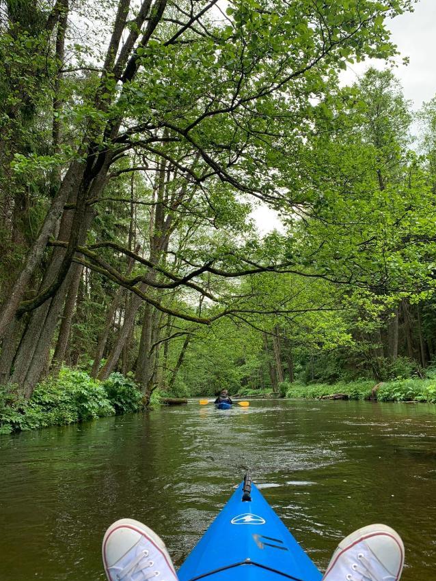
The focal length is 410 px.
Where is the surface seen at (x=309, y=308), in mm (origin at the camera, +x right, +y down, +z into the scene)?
(1915, 369, 8474)

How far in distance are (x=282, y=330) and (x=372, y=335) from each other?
29.6 ft

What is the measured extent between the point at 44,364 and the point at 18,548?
24.3 ft

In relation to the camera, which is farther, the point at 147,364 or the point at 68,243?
the point at 147,364

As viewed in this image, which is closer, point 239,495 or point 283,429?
point 239,495

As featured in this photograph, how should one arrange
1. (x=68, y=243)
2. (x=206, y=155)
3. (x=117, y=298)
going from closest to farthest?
1. (x=206, y=155)
2. (x=68, y=243)
3. (x=117, y=298)

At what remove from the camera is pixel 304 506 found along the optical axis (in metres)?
3.79

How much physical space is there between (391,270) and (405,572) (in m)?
4.02

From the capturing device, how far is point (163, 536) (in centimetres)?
310

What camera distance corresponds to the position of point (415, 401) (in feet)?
53.5

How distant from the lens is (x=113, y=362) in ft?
49.1

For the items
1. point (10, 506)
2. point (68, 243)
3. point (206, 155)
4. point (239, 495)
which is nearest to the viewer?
point (239, 495)

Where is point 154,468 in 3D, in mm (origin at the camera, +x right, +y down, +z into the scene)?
(-864, 2413, 5543)

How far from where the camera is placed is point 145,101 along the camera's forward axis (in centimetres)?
481

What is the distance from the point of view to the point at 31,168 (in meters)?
5.78

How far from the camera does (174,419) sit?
12965mm

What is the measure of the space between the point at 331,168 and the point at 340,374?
24.9 m

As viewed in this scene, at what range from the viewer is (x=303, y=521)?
11.0 ft

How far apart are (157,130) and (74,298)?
22.8 ft

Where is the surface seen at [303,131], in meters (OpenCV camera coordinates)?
(1.17, -2.19, 5.55)

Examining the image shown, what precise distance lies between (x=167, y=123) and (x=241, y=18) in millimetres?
1846

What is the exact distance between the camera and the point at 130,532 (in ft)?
5.44

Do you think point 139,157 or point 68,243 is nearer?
point 68,243
